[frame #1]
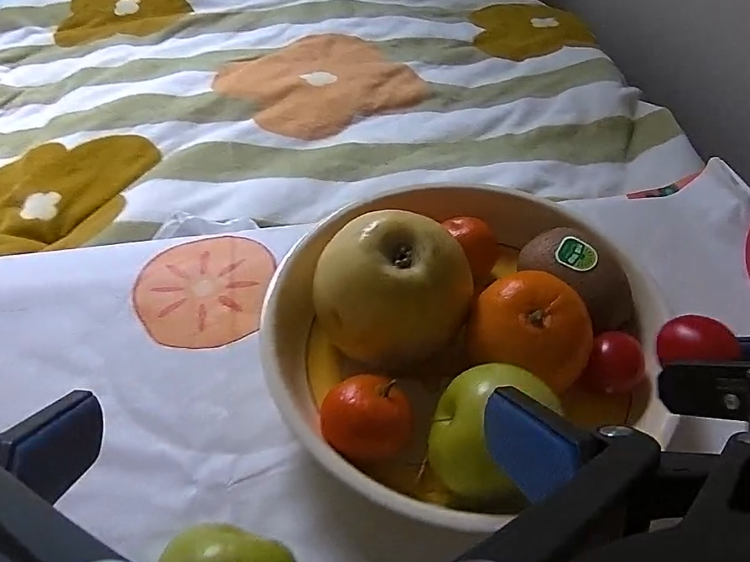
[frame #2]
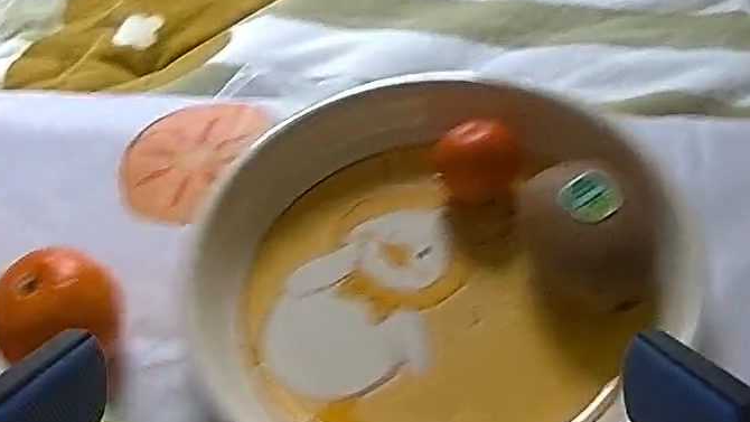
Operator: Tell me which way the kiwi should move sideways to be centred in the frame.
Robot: Left
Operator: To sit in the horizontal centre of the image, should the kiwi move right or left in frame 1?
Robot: Left
